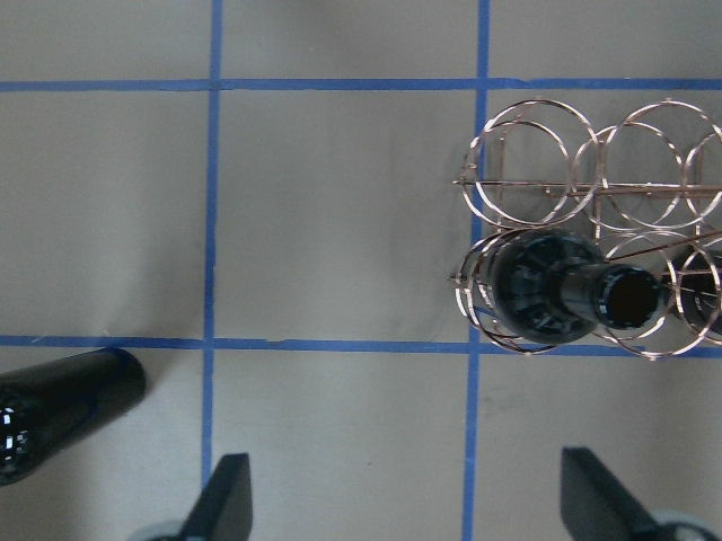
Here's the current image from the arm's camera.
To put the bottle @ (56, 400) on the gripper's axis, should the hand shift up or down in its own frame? To aim directly at the bottle @ (56, 400), the end effector must shift, in its own frame, down.
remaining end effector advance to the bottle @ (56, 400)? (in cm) Depth-wise, along the approach, the bottle @ (56, 400) lies in front of the fingers by 19.9 centimeters.
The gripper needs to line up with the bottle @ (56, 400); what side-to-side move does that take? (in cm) Seen from the wrist camera, the bottle @ (56, 400) is offset from the fingertips by 22.6 centimeters left.
